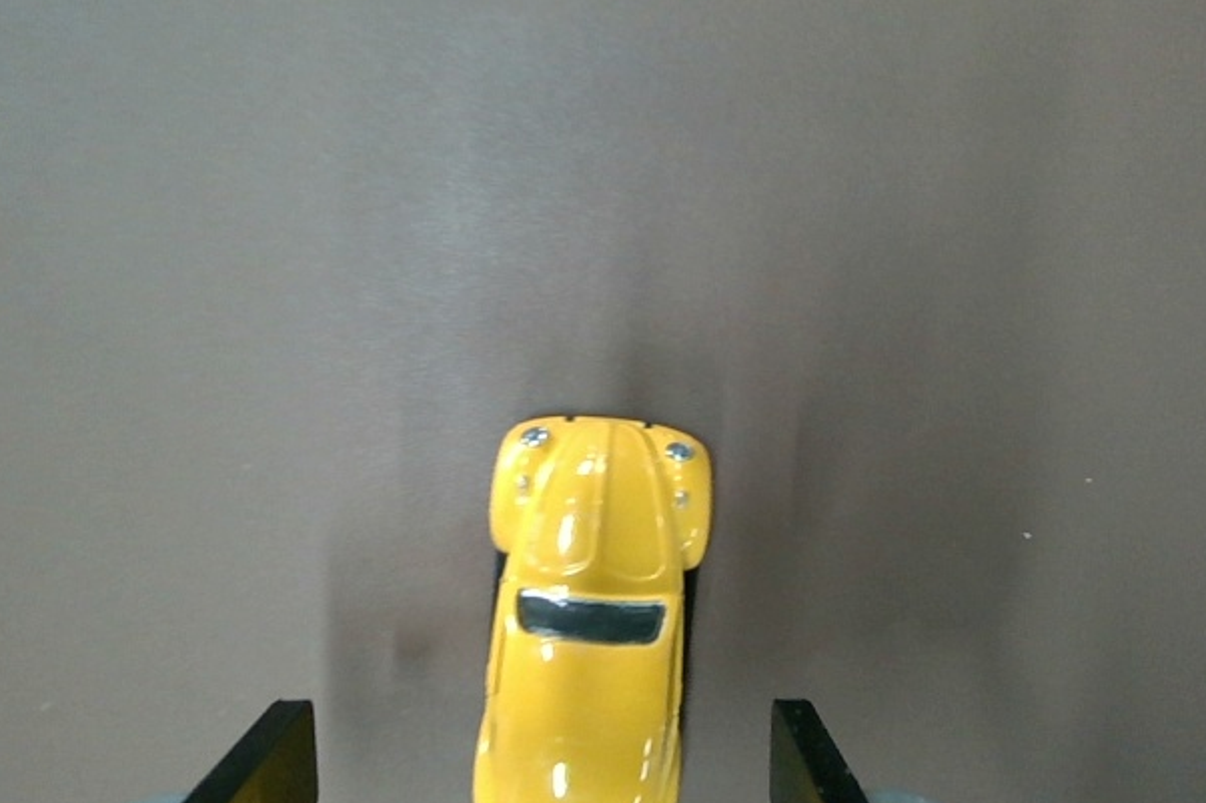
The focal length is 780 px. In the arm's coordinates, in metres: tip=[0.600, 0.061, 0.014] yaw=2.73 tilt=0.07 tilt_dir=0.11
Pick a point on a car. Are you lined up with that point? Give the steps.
Car: at (587, 639)
Spot straight below the gripper: (544, 718)
Offset right in the image ~ 0.010 m
Offset up in the image ~ 0.022 m
Image right, in the arm's axes = (cos(yaw), sin(yaw)) = (cos(2.73), sin(2.73)) = (-0.916, 0.400)
Image up, in the arm's axes = (-sin(yaw), cos(yaw)) = (-0.400, -0.916)
Move = offset right * image right + offset up * image up = 0.010 * (-0.916, 0.400) + 0.022 * (-0.400, -0.916) = (-0.018, -0.016) m
Target = tip + move = (0.600, 0.061) + (-0.018, -0.016) = (0.582, 0.045) m
Length of the move = sqrt((-0.018)**2 + (-0.016)**2) = 0.024 m
Lined up (within 0.02 m)? 0.024 >= 0.02, so no
